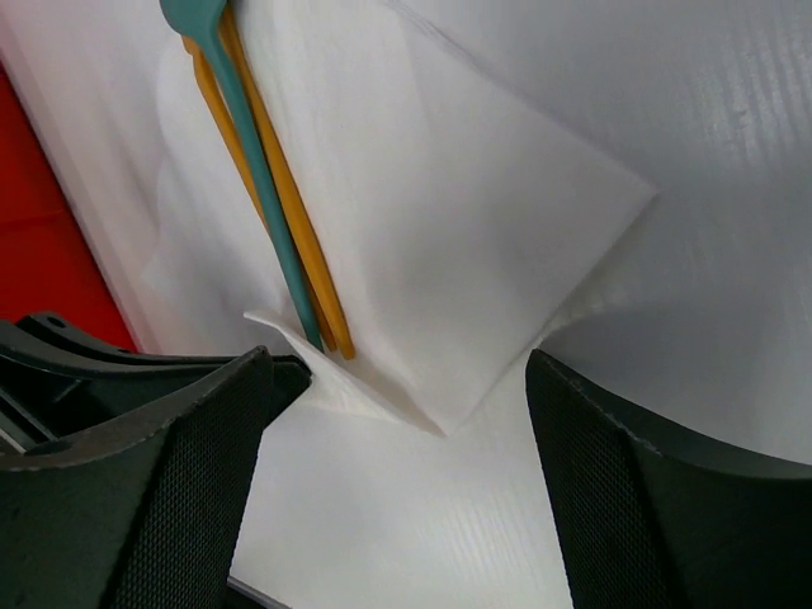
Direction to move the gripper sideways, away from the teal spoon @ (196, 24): right.
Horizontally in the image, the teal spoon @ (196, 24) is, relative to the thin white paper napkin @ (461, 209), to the left.
